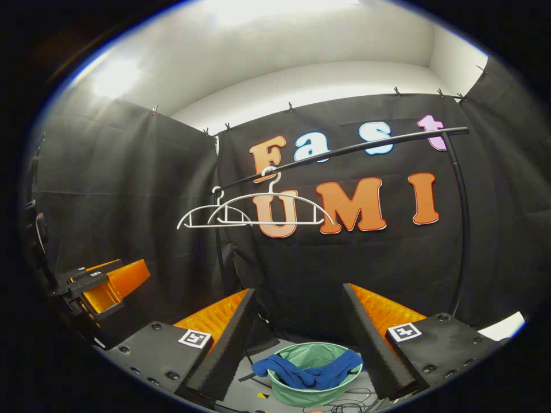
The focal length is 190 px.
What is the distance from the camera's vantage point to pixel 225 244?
1.349 m

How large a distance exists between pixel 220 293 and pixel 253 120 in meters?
1.524

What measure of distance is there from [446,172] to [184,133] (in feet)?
5.887

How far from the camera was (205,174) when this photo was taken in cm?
135.3

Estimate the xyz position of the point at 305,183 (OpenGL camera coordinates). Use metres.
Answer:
(0.177, 0.156, -1.094)

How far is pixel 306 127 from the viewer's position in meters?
1.117

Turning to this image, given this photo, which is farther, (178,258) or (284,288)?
(284,288)

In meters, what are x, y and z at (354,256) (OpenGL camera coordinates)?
(0.445, -0.320, -0.937)

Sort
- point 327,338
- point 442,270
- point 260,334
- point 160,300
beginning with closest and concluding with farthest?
point 442,270 < point 160,300 < point 327,338 < point 260,334

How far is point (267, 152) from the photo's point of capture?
124.9 cm

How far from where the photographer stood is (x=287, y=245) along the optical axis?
45.64 inches

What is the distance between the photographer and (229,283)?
1249mm

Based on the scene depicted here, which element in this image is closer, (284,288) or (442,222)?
(442,222)

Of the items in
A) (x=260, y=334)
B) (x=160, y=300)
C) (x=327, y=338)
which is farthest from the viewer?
(x=260, y=334)

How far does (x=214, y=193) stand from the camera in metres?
0.834

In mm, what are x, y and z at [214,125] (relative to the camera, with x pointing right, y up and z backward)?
(-642, 946, -1665)

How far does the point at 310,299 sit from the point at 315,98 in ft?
5.316

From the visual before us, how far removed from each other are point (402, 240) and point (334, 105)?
1049 millimetres

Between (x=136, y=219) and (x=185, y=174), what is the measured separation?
20.28 inches

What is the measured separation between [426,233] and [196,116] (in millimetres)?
2535

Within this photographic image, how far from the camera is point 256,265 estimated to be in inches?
50.33

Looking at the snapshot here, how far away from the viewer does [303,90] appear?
1303 mm
